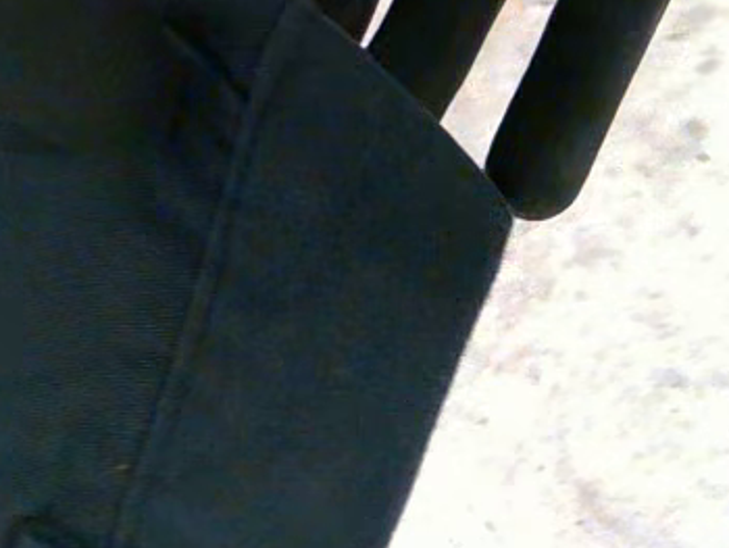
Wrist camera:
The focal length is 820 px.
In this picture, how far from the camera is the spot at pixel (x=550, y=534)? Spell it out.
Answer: sixty-four centimetres
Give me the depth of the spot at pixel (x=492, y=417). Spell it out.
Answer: sixty-five centimetres
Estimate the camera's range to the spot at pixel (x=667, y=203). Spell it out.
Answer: sixty centimetres
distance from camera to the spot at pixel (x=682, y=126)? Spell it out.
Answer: sixty centimetres
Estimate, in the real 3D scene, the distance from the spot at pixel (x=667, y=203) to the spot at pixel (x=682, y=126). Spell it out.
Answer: six centimetres
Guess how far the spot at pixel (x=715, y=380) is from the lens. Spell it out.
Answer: sixty centimetres
